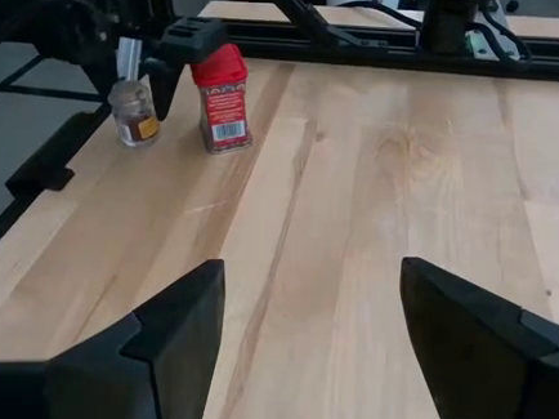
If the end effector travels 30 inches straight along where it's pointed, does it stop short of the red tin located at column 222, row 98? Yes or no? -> No.
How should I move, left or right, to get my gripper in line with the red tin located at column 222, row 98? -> Left.
